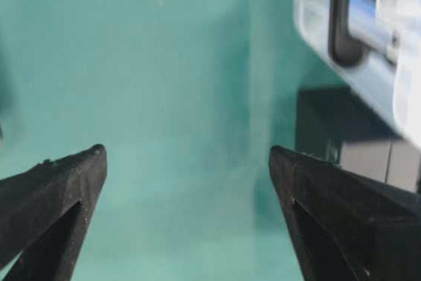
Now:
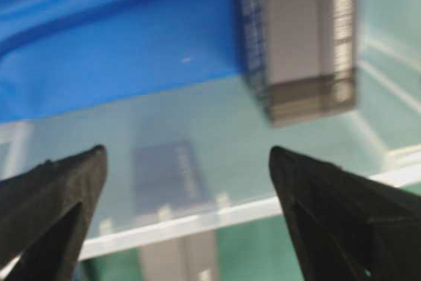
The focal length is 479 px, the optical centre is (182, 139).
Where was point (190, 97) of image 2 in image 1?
out of view
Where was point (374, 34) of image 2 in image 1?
out of view
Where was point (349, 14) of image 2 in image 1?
out of view
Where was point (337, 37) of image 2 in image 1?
out of view
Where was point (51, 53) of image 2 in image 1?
out of view
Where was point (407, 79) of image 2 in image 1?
out of view
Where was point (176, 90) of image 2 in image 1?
out of view
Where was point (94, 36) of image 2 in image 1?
out of view
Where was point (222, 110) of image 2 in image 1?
out of view
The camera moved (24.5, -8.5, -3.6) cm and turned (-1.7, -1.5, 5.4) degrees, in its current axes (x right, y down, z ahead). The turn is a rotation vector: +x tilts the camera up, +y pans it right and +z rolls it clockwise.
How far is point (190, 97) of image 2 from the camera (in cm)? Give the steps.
Same point in image 1: out of view, so can't triangulate
Estimated depth ≈ 33.9 cm
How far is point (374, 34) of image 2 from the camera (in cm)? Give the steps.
Same point in image 1: out of view, so can't triangulate
Estimated depth ≈ 32.6 cm
